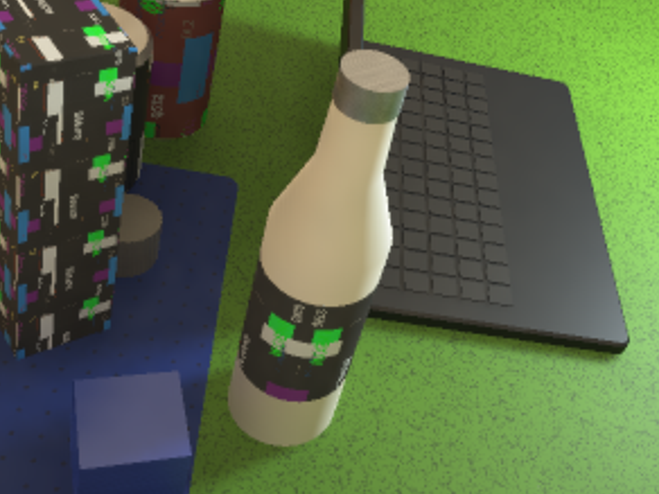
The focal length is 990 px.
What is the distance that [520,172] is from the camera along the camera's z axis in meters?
0.744

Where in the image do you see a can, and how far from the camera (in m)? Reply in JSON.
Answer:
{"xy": [179, 28], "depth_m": 0.637}

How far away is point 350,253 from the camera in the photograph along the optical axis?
17.85 inches

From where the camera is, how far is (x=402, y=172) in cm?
71.4

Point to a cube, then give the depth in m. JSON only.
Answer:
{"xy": [127, 447], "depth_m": 0.479}

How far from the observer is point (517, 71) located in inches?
34.17

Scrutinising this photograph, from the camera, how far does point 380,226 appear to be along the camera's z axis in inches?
18.04

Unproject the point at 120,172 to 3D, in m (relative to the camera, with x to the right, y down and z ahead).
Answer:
(-0.101, -0.037, 0.501)

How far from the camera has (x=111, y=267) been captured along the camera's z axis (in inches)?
21.58

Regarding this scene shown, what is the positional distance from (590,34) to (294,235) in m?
0.595

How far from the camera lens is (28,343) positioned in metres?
0.555

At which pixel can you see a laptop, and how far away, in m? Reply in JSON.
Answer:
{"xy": [484, 195], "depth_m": 0.715}

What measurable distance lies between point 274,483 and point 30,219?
182 millimetres

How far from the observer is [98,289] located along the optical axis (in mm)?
555

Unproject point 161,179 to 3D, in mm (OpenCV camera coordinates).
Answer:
(-111, -46, 679)
